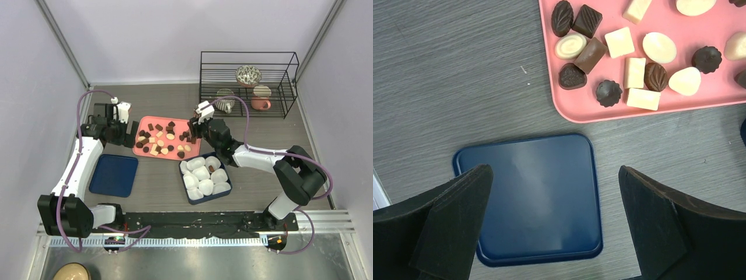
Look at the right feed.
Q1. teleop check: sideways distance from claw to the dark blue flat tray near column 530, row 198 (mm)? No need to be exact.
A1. left by 37

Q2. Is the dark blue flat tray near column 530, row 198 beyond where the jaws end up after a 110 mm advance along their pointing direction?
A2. No.

